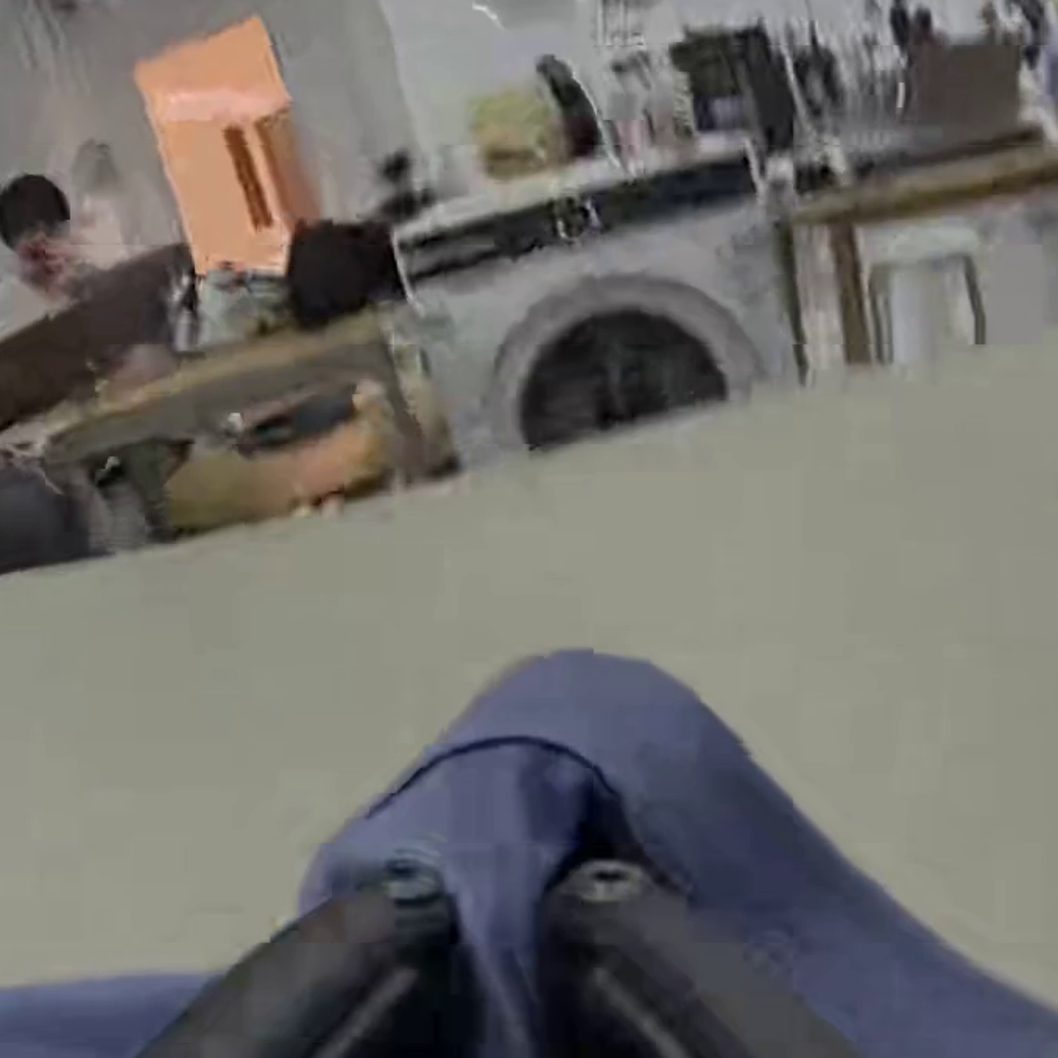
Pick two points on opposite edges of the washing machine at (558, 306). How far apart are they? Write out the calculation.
Real size ~ 58.0 cm
Edge pixels: (424, 341), (777, 251)
Apparent size = sqrt((777 - 424)**2 + (341 - 251)**2) = 364 px
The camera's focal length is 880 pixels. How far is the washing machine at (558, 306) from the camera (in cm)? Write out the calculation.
Depth = focal length * real size / apparent size = 880 * 58.0 / 364 = 140.2 cm
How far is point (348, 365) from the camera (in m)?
1.476
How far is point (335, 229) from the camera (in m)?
1.475
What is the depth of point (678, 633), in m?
0.644
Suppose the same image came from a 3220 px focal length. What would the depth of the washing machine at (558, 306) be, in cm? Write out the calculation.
Depth = focal length * real size / apparent size = 3220 * 58.0 / 364 = 513.1 cm
